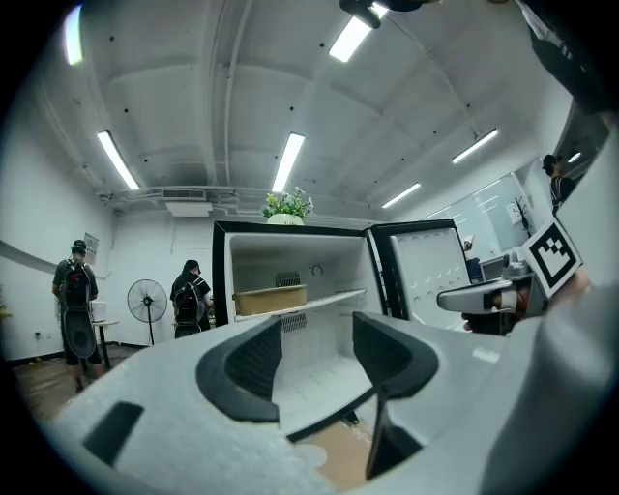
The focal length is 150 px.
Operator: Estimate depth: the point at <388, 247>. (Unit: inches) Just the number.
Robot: 15.0
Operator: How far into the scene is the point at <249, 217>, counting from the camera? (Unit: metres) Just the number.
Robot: 3.275
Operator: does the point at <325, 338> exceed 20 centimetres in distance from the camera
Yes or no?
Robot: Yes.
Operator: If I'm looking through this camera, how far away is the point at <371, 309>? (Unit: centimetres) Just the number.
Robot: 39.5
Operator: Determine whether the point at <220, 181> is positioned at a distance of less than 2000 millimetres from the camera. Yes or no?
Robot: No.
